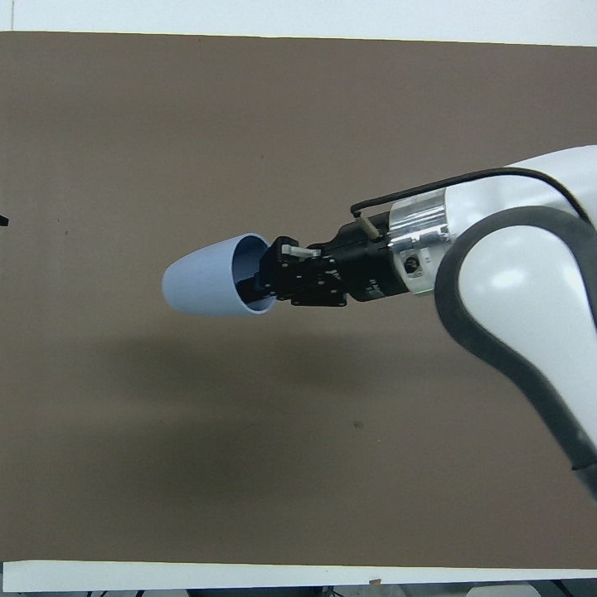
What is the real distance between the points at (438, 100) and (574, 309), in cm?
66.4
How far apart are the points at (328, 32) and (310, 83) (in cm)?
8.7
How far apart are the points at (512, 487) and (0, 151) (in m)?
0.921
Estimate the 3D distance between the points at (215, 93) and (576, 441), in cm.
74.2
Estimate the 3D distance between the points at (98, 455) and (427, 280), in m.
0.582
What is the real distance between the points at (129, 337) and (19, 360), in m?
0.166
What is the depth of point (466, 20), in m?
0.890
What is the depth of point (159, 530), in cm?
81.8
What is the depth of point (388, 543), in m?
0.817
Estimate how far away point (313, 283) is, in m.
0.532
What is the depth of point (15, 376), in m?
0.838
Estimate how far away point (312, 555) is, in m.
0.817
